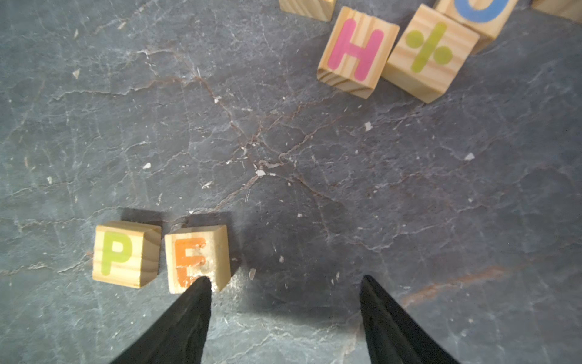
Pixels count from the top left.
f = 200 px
Question: Pick whichever of the cube at (483,15) and the sign block at (435,44) is closer to the fingertips.
A) the sign block B) the cube
Answer: A) the sign block

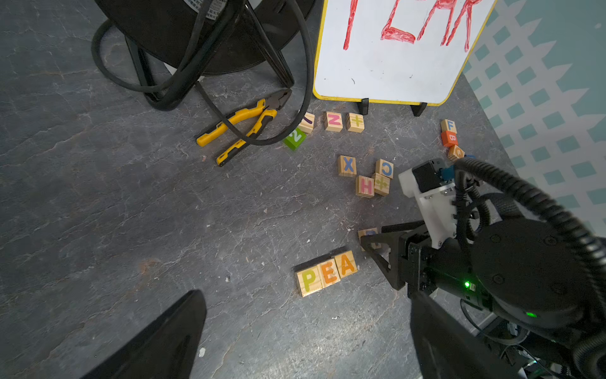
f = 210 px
Question: Pick whichever of the sign block at (383,169) and the cube at (297,138) is closer to the fingertips.
A) the cube B) the sign block
Answer: A) the cube

